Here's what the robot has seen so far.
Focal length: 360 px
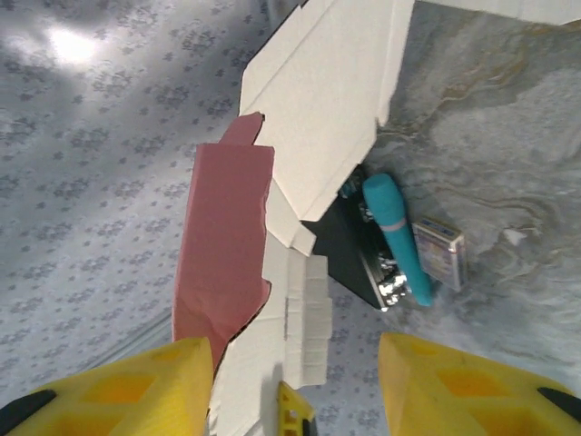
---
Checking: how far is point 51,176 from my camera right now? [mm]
494 millimetres
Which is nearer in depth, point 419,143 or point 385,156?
Point 419,143
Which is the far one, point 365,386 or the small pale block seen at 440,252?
Point 365,386
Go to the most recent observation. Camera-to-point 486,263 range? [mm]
403 millimetres
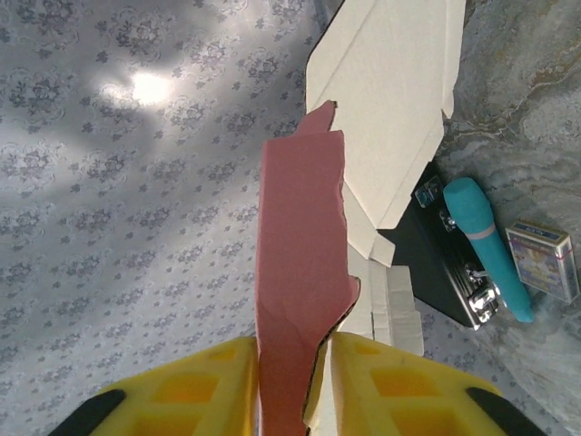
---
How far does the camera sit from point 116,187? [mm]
499 millimetres
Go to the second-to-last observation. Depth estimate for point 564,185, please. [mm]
273 millimetres
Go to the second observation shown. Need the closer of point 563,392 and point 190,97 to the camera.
Point 190,97
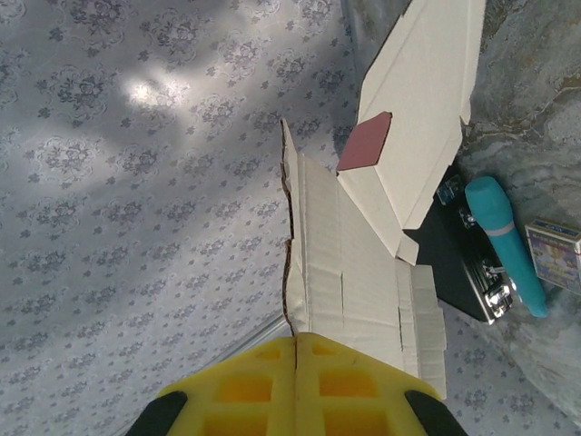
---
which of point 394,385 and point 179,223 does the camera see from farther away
Point 179,223
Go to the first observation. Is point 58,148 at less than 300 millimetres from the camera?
No
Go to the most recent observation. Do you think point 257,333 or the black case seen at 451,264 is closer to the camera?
The black case seen at 451,264
